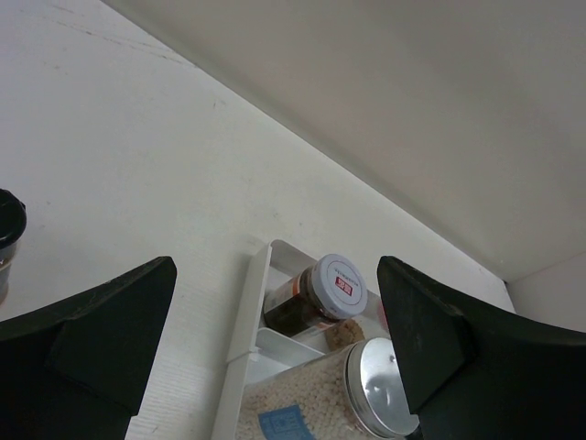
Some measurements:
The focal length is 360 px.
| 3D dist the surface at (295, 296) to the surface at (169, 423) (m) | 0.146 |
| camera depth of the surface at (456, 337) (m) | 0.080 |
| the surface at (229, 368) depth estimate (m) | 0.316 |
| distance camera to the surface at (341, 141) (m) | 0.670 |
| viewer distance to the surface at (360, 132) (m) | 0.653 |
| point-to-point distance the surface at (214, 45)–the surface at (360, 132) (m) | 0.289 |
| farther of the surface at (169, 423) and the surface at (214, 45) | surface at (214, 45) |
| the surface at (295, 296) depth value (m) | 0.339 |
